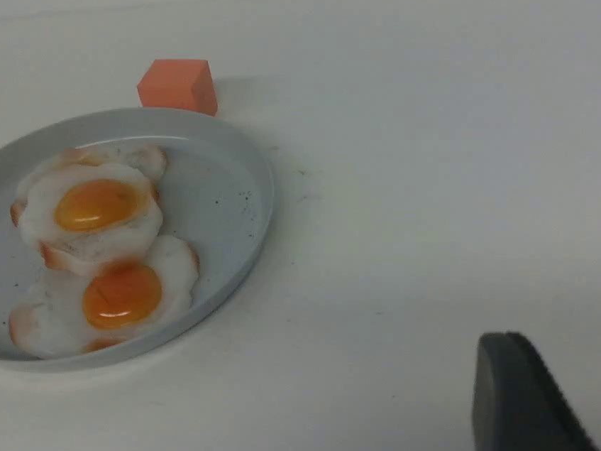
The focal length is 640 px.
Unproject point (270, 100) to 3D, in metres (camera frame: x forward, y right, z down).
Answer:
(0.422, -0.019, -0.082)

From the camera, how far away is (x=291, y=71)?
0.444 meters

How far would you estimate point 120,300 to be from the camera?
0.293 metres

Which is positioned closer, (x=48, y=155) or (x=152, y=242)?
(x=152, y=242)

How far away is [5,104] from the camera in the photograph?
1.488ft

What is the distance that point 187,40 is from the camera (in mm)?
491

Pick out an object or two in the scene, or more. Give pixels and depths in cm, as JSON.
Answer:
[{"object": "egg plate", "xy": [217, 192], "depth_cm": 35.7}]

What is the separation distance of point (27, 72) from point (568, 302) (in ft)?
1.330

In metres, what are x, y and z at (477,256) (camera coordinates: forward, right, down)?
(0.305, 0.084, 0.015)

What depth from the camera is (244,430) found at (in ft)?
0.839

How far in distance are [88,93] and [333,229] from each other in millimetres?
226

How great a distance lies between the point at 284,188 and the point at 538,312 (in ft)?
0.490

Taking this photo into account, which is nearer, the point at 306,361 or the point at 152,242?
the point at 306,361

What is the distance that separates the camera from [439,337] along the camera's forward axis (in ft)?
0.905

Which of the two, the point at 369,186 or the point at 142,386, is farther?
the point at 369,186

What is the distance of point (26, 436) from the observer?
0.871 ft

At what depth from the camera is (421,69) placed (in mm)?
427

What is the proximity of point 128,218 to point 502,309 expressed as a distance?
18.4 cm
